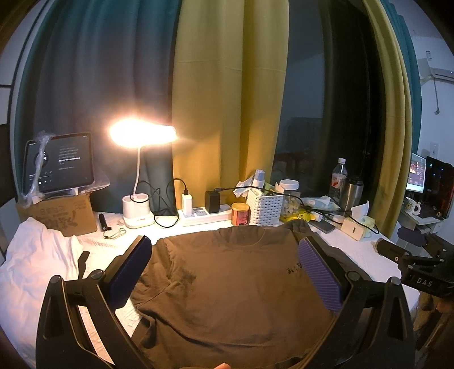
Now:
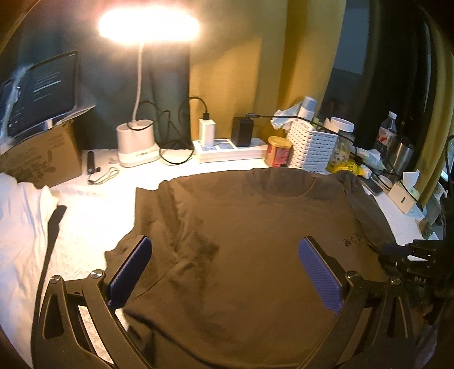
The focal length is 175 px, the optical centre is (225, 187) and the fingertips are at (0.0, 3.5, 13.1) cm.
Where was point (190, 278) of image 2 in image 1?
[178, 290]
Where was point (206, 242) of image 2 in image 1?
[188, 273]
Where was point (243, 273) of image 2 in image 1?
[211, 289]
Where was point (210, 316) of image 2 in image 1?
[190, 311]
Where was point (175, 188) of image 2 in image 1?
[167, 243]
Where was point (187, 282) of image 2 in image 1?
[176, 293]
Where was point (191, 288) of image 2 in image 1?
[178, 296]
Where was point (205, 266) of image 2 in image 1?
[187, 286]
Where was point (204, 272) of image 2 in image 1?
[186, 288]
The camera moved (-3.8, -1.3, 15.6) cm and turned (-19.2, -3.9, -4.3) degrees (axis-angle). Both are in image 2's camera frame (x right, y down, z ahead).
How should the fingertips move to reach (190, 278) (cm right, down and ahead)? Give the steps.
Match in image 1: (178, 290)
Lens distortion: too large to triangulate
Depth: about 16.4 cm
Right of the camera: about -3.7 cm
Down from the camera: about 9.6 cm
Offset = (right, down, depth) - fingertips = (-3.7, 9.6, 16.4) - (0.0, 3.5, 13.1) = (-3.7, 6.1, 3.3) cm
Between the fingers? no
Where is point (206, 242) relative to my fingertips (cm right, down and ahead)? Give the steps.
Match in image 1: (188, 273)
Lens distortion: too large to triangulate
Depth: about 21.0 cm
Right of the camera: about -2.3 cm
Down from the camera: about 6.9 cm
Offset = (right, down, depth) - fingertips = (-2.3, 6.9, 21.0) - (0.0, 3.5, 13.1) = (-2.3, 3.4, 7.9) cm
Between the fingers? no
